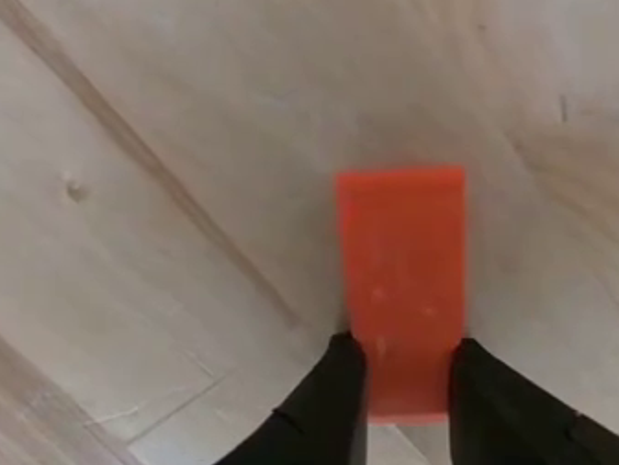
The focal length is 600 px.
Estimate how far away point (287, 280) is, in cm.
9.3
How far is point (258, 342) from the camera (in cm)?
9.8
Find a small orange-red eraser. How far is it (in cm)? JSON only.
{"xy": [403, 204], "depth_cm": 8.5}
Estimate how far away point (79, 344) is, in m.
0.099
